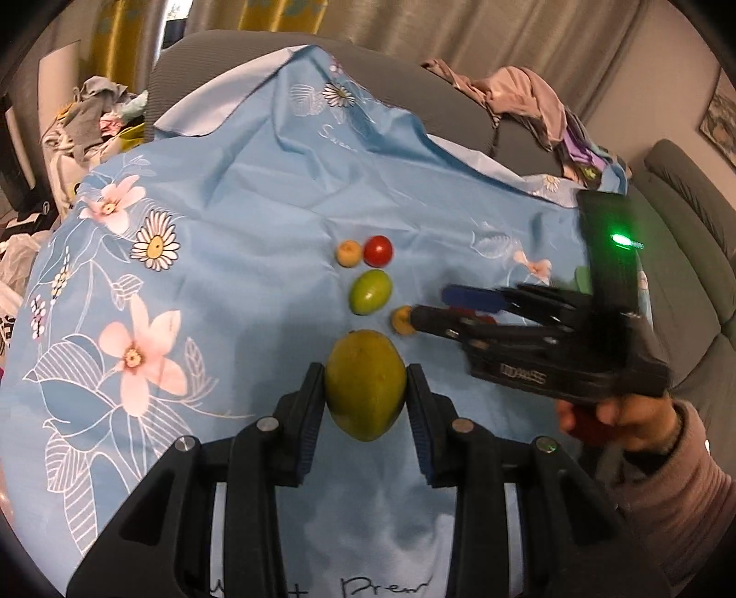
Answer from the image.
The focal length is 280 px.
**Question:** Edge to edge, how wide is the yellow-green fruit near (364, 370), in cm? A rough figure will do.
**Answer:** Roughly 3 cm.

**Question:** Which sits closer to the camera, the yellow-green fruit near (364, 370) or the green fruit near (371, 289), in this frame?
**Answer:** It looks like the yellow-green fruit is nearer.

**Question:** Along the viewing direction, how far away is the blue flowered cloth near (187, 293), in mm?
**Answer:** 196 mm, roughly.

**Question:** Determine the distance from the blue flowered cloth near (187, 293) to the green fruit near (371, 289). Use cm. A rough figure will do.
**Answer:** Looks like 16 cm.

